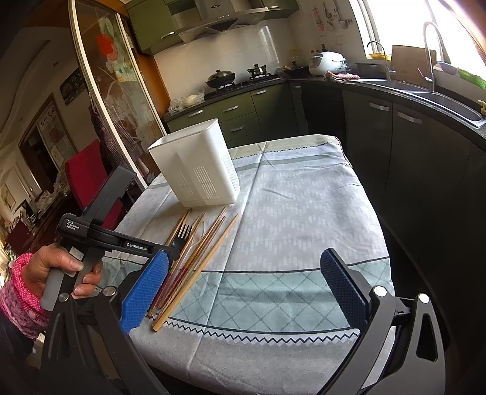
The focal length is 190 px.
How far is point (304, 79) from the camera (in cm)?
119.1
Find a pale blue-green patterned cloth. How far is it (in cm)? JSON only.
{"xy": [303, 212], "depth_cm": 29.6}
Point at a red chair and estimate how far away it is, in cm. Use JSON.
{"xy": [88, 179], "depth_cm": 86.7}
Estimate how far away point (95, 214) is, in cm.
16.1
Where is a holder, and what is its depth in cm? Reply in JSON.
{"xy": [194, 163], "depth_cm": 32.0}
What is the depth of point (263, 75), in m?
1.709
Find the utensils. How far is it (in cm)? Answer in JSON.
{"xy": [194, 255], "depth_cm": 29.2}
